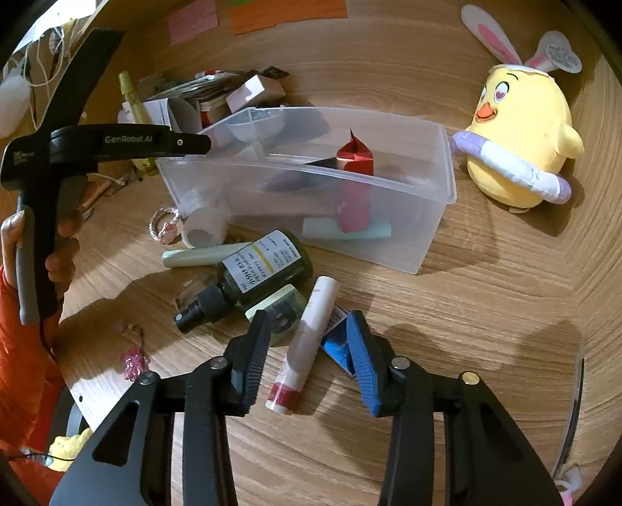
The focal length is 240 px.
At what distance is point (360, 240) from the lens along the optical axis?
168 mm

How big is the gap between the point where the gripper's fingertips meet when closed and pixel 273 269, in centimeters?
3.9

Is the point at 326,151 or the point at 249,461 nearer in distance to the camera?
the point at 249,461

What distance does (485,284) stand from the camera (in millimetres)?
153

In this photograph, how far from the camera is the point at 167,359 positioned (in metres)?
0.14

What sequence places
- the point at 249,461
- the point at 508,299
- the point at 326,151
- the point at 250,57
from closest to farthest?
the point at 249,461 → the point at 508,299 → the point at 326,151 → the point at 250,57

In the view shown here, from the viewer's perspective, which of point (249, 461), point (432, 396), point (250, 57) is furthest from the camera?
point (250, 57)

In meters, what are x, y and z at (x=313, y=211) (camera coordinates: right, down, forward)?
(0.005, -0.033, 0.167)

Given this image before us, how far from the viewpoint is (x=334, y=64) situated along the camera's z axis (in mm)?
282

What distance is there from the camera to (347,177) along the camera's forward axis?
13.0 cm

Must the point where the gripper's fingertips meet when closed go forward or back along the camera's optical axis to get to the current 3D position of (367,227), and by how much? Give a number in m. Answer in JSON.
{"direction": "forward", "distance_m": 0.026}

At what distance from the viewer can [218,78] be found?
10.79 inches

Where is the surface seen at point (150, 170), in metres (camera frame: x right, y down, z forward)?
(-0.299, -0.168, 0.366)

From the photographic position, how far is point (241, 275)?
0.14 m

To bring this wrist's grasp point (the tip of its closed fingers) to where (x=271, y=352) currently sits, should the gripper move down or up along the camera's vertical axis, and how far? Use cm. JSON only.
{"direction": "down", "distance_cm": 2.2}

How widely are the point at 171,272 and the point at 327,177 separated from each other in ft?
0.53

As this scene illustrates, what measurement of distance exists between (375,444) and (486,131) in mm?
282

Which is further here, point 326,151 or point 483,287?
point 326,151

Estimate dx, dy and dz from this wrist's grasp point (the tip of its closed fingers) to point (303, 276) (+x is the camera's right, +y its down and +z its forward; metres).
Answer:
(-0.003, -0.025, 0.024)

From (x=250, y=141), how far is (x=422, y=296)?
29.7 cm

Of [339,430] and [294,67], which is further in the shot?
[294,67]

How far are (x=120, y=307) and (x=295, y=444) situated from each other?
193 mm

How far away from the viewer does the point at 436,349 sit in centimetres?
12.8

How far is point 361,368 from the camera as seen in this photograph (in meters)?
0.08

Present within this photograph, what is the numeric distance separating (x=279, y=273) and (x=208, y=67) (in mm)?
478

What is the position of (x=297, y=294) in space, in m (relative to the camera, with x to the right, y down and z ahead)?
(-0.005, 0.022, 0.145)

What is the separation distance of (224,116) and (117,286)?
314 mm
